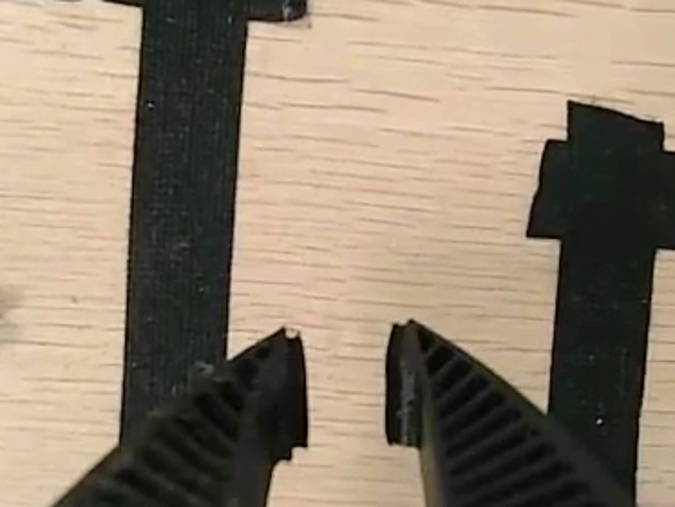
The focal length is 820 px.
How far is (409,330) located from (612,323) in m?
0.048

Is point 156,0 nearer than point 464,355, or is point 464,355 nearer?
point 464,355

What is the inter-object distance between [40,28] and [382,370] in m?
0.088

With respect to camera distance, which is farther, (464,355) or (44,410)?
(44,410)

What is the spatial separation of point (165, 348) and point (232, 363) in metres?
0.039

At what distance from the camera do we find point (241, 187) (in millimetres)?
152

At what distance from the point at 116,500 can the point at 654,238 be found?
0.110m

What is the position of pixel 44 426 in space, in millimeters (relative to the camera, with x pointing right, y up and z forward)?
(-53, -31, 152)

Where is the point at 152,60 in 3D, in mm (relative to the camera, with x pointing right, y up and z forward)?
(-33, 35, 151)

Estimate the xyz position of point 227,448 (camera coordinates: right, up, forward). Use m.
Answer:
(-0.014, -0.024, 0.103)

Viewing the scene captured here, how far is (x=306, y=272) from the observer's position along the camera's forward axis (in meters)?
0.153

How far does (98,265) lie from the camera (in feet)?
0.496

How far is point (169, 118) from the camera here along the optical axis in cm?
15.1

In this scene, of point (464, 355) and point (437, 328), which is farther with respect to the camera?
point (437, 328)

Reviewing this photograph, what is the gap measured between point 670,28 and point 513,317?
2.45 inches

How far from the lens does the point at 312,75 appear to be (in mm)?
152

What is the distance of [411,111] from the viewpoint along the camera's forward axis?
0.153 meters

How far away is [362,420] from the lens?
0.154 meters

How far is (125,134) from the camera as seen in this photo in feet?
0.495

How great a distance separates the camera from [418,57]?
0.152 m

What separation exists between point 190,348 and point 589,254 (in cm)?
7.7
